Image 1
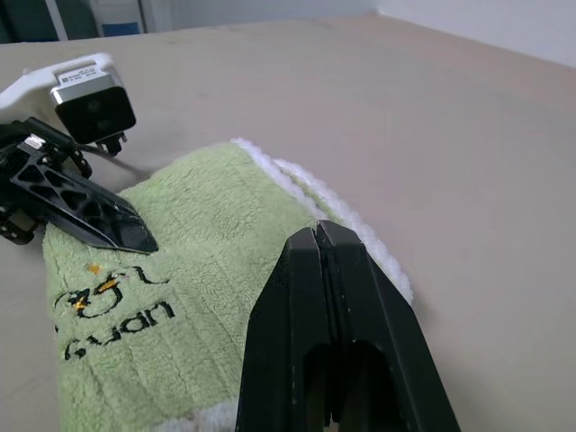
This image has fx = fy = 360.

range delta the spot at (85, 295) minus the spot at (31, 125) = -5 cm.
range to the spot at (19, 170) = 17 cm.
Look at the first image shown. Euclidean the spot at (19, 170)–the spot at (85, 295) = 8 cm.
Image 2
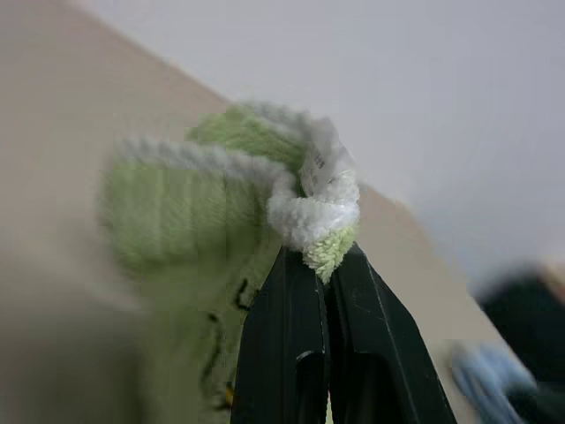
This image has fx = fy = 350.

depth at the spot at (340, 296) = 7 cm.
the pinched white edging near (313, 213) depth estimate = 7 cm.
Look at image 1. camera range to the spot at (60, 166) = 18 cm.
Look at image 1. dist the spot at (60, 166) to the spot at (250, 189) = 10 cm.
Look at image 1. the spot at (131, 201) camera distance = 19 cm.
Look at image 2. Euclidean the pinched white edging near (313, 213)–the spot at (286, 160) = 4 cm.
